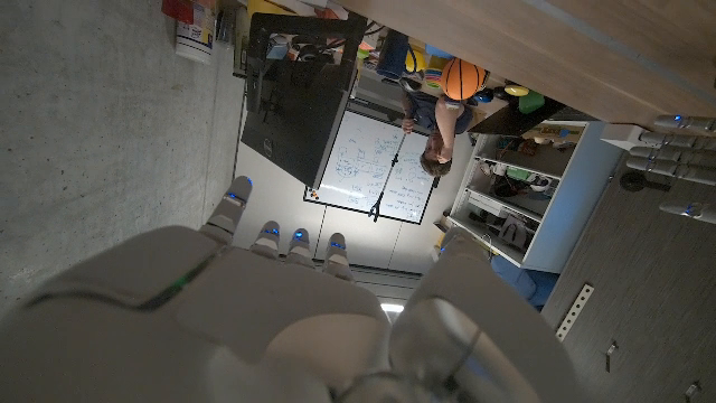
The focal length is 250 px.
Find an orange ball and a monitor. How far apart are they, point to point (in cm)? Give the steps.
Orange ball: at (462, 77), depth ≈ 67.3 cm
Monitor: at (293, 106), depth ≈ 87.7 cm
Gap in the image plane ≈ 50.8 cm
Depth gap = 87.7 − 67.3 = 20.4 cm
Total distance = √(gap in the image plane² + depth gap²) = √(50.8² + 20.4²) = 54.7 cm
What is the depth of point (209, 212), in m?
1.690
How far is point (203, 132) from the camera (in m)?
1.271
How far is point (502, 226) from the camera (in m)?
2.270
